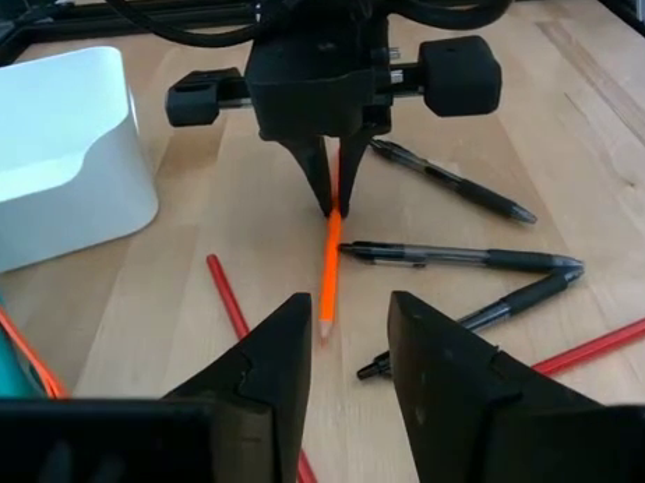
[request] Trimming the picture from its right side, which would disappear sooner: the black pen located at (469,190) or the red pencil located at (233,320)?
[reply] The black pen.
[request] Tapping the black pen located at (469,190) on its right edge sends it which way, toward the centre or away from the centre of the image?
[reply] Toward the centre.
